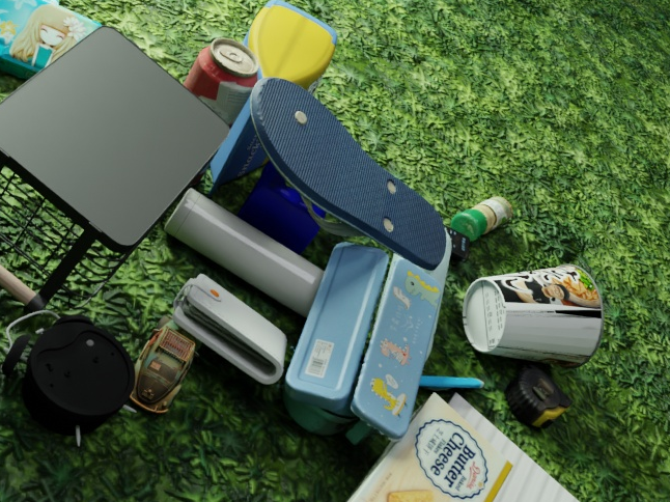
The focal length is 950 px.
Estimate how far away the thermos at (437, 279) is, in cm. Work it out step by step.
Edge pixels: (451, 237), (422, 355)
Actual size parallel to the image plane ≈ 13.5 cm
Size in the image = √((451 - 422)² + (355 - 237)²) = 122 px
Distance = focal length × actual size / size in the image = 950 × 13.5 / 122 = 105.1 cm
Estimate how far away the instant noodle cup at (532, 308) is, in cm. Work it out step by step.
Edge pixels: (463, 315), (602, 315)
Actual size parallel to the image plane ≈ 16.3 cm
Size in the image = 602 - 463 = 139 px
Distance = focal length × actual size / size in the image = 950 × 16.3 / 139 = 111.4 cm
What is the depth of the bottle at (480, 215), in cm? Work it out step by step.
Edge pixels: (454, 231), (506, 199)
Actual size parallel to the image plane ≈ 8.1 cm
Size in the image = √((506 - 454)² + (231 - 199)²) = 61 px
Distance = focal length × actual size / size in the image = 950 × 8.1 / 61 = 126.1 cm
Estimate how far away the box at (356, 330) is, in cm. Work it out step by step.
Edge pixels: (378, 248), (324, 434)
Actual size parallel to the image plane ≈ 18.7 cm
Size in the image = √((378 - 324)² + (434 - 248)²) = 194 px
Distance = focal length × actual size / size in the image = 950 × 18.7 / 194 = 91.6 cm
